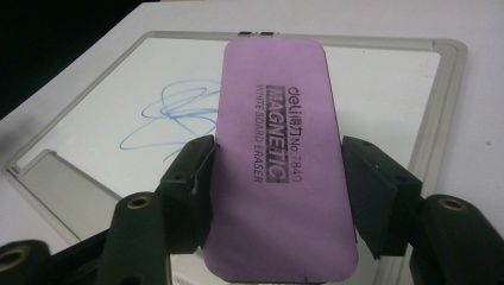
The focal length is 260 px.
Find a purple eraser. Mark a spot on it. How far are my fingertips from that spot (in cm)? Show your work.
Where the fingertips would meet: pixel (272, 157), depth ≈ 11.2 cm
Purple eraser: pixel (281, 240), depth ≈ 8.1 cm
Ahead = object depth − fingertip depth = 8.1 − 11.2 = -3.1 cm
Right of the fingertips ≈ 0.0 cm
Down from the fingertips ≈ 2.4 cm
Total distance = √(ahead² + right² + down²) = √((-3.1)² + 0.0² + 2.4²) = 3.9 cm
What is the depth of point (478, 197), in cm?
15.6
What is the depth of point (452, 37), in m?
0.23
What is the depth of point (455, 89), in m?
0.20
